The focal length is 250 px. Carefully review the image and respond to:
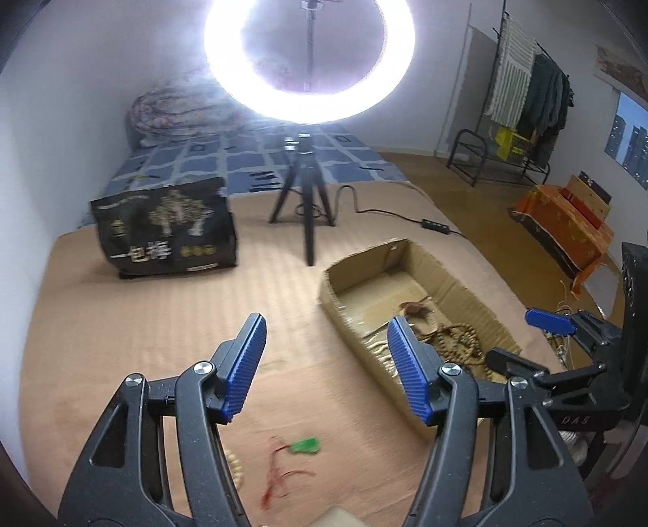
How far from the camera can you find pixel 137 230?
0.983ft

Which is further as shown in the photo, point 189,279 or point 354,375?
point 189,279

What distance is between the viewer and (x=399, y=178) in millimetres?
729

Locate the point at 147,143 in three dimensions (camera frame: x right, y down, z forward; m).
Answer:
(-0.767, -0.484, 0.799)

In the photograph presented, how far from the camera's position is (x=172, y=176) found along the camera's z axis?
2.039 ft

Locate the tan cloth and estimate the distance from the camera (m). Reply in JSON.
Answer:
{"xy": [162, 315], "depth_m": 0.301}

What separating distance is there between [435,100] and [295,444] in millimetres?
2251

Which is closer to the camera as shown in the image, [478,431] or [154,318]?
[478,431]

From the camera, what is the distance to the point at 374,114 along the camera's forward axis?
1.596 m

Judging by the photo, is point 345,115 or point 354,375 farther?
point 345,115

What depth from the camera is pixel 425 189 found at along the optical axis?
57.31 inches

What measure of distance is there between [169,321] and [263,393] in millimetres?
170

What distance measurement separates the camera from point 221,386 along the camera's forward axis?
0.070 meters

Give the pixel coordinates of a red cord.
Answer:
(273, 478)

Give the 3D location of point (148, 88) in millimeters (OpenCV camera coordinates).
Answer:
(-719, -683, 650)

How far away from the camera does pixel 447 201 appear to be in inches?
54.26

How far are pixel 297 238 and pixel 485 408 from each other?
1.378 ft

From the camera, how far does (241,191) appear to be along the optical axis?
0.586 m

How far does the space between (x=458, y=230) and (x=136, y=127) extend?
1226mm
